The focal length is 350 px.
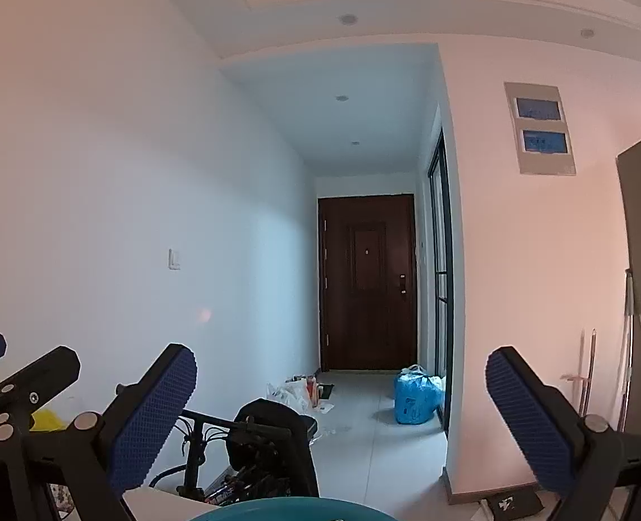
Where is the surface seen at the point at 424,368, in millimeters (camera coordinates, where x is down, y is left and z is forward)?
(1166, -1102, 3452)

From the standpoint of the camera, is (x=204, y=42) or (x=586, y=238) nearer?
(x=586, y=238)

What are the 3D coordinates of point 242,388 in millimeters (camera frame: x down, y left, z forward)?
(814, 501, 2060)

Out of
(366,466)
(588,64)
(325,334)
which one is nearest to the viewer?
(588,64)

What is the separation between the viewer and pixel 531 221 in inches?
53.20

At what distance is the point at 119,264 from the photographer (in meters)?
1.092

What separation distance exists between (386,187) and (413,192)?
0.338m

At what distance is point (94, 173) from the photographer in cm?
94.7

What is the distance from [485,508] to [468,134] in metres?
1.820

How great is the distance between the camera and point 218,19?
139.7 centimetres

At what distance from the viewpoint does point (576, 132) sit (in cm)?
129.7

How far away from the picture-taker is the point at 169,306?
1.400 m

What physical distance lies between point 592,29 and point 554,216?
114.2 centimetres

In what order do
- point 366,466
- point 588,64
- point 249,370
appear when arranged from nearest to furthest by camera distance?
1. point 588,64
2. point 366,466
3. point 249,370

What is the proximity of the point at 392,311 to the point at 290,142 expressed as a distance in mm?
2262

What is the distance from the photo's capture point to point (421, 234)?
3623mm

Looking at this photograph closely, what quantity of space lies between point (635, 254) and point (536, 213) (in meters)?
0.610

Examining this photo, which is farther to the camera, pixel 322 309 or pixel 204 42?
pixel 322 309

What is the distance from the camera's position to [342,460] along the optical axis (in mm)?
1970

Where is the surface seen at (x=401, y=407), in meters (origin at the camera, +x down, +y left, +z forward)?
(1.181, -0.635, 2.546)

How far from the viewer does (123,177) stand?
3.608 feet

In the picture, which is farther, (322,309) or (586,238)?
(322,309)

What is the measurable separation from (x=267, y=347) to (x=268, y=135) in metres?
1.645
